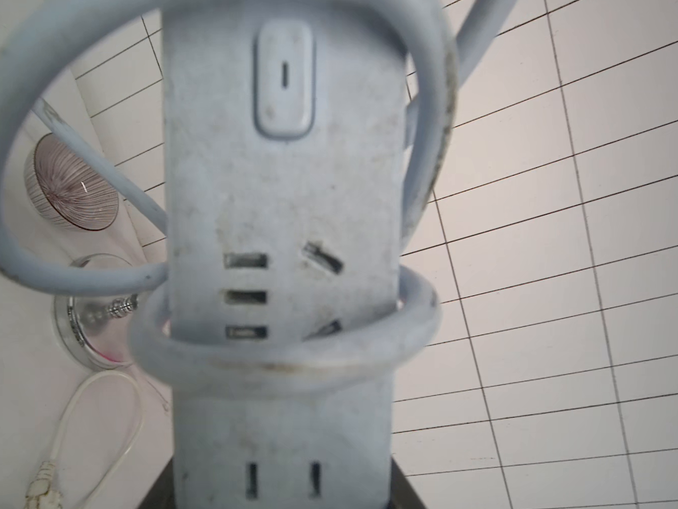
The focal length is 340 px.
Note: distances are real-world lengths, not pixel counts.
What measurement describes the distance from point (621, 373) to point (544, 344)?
0.314 ft

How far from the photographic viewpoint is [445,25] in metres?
0.07

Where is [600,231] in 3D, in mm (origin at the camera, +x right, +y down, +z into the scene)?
(315, -25, 483)

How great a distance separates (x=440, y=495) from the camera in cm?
56.4

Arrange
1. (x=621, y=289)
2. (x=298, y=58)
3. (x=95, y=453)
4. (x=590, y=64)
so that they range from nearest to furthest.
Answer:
(x=298, y=58)
(x=95, y=453)
(x=590, y=64)
(x=621, y=289)

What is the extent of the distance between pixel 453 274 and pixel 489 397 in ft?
0.59

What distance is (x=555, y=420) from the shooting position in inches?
20.85

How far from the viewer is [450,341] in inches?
20.53

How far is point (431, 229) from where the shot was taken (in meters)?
0.49

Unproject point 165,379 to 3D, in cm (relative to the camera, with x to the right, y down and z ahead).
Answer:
(-3.4, 2.3, 6.2)

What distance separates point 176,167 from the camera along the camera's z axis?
61mm

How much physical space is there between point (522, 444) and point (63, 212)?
2.268 ft

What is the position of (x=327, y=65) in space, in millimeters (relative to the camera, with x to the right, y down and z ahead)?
(-3, -32, 63)

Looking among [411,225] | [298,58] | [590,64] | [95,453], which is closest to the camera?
[298,58]

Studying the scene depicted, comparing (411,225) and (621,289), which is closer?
(411,225)

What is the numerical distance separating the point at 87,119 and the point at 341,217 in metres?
0.59

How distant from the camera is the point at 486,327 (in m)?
0.51

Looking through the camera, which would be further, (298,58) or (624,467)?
(624,467)

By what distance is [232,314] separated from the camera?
2.62 inches

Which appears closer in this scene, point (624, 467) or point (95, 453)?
point (95, 453)

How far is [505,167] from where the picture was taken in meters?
0.47

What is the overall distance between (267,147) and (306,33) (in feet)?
0.06

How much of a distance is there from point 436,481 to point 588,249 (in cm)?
38.1
